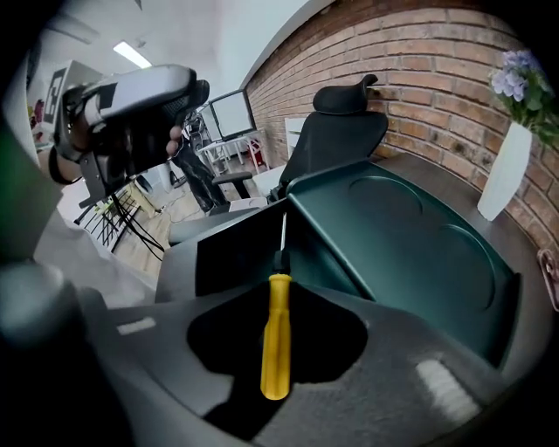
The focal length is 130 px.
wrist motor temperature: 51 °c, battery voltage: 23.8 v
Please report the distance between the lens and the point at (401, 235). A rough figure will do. Roughly 8 cm.
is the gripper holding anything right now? nothing that i can see
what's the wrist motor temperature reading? the wrist motor temperature is 51 °c.
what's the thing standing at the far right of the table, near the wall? it's a white vase with purple flowers in it.
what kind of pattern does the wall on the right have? it has a brick pattern with pale mortar lines between the reddish-brown bricks.
